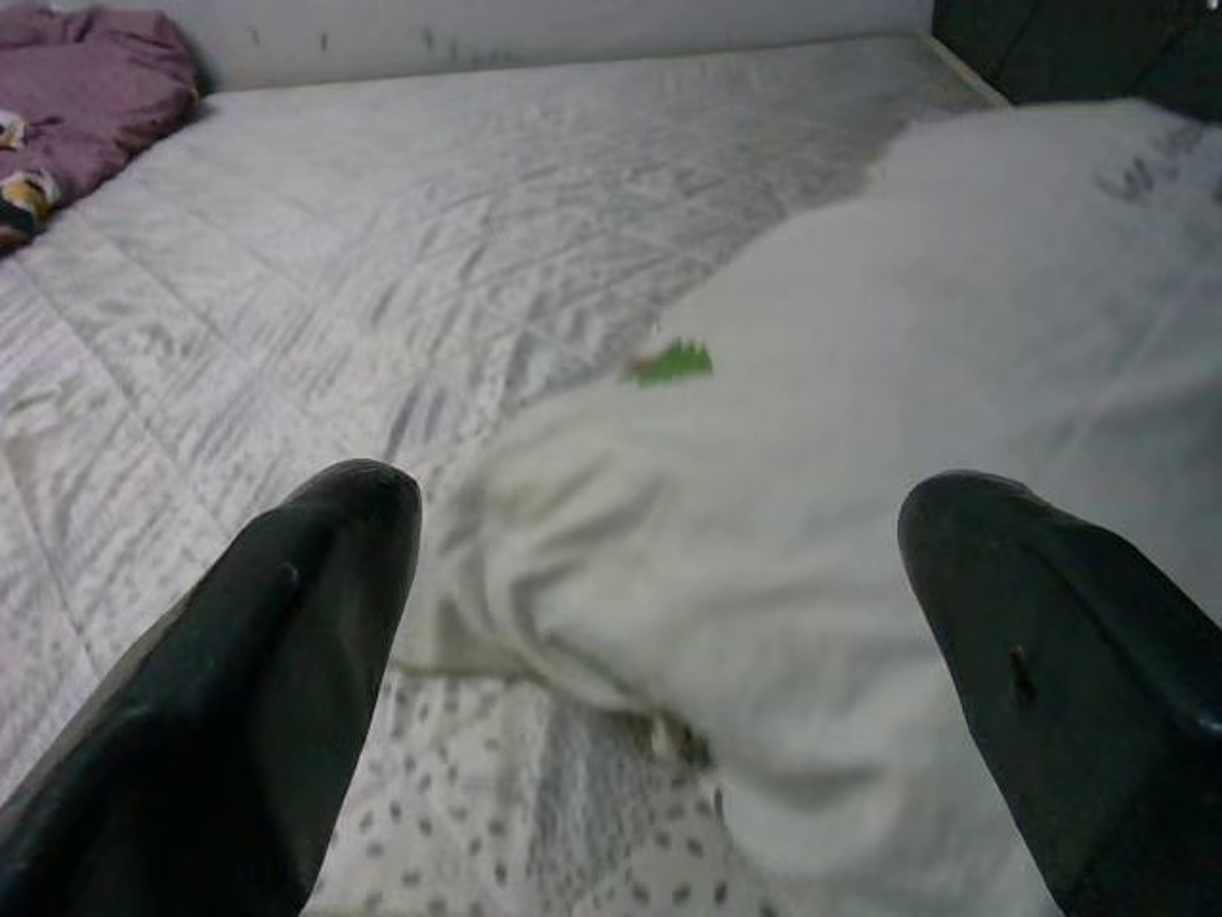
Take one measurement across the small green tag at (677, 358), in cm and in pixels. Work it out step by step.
Real size ≈ 4.3 cm
Opposite edges: (625, 368), (708, 353)
Apparent size = √((708 − 625)² + (368 − 353)²) = 84 px
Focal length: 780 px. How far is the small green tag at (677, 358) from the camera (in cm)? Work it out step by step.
Depth = focal length × real size ÷ apparent size = 780 × 4.3 ÷ 84 = 39.9 cm
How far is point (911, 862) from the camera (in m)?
0.25
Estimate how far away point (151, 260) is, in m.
0.86
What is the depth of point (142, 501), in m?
0.54
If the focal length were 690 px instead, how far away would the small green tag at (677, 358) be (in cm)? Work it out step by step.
Depth = focal length × real size ÷ apparent size = 690 × 4.3 ÷ 84 = 35.3 cm
